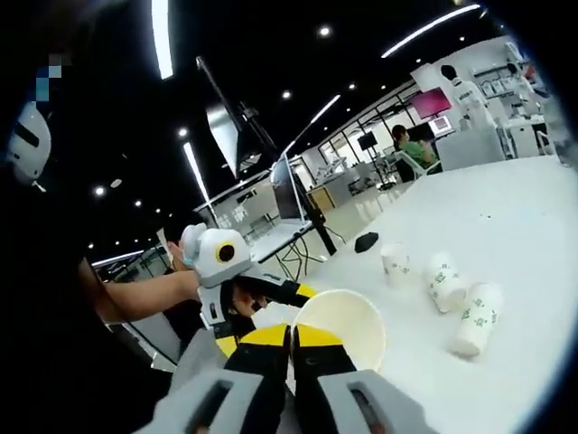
camera to the surface at [443, 164] distance pls

78.5 centimetres

Which of the surface at [394, 127] and the surface at [405, 339] is at the front, depth-wise?

the surface at [405, 339]

camera to the surface at [314, 155] distance pls

549.9 centimetres

